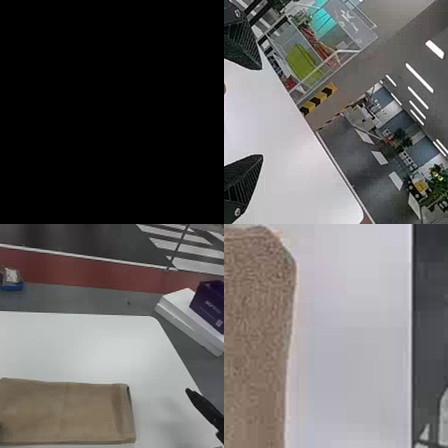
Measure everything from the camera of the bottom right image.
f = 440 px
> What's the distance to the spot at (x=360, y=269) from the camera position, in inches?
17.5 inches
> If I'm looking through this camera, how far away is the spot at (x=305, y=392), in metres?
0.382 metres
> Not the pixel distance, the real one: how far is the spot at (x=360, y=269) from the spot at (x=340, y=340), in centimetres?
7.5 centimetres
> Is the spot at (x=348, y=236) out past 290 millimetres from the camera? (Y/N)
Y
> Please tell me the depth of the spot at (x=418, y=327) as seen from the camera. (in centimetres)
373.0 centimetres
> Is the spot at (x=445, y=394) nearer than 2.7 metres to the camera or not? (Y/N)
N
